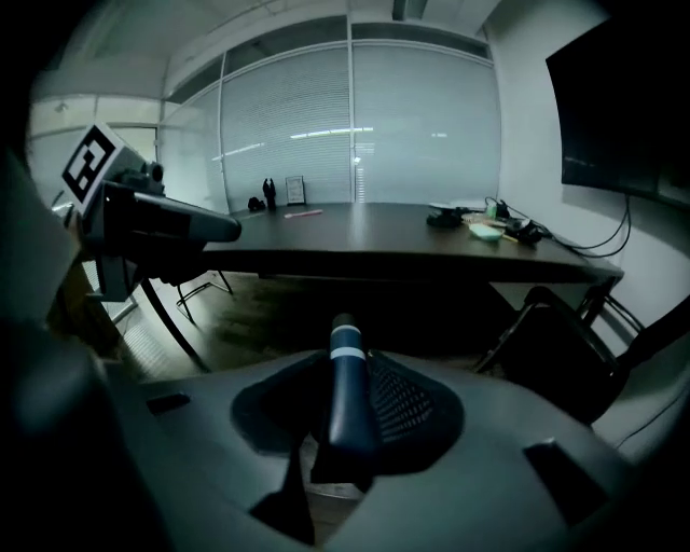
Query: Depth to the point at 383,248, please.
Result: 280 mm.
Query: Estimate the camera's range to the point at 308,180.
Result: 1261 mm.
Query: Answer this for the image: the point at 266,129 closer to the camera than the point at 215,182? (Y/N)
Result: Y.
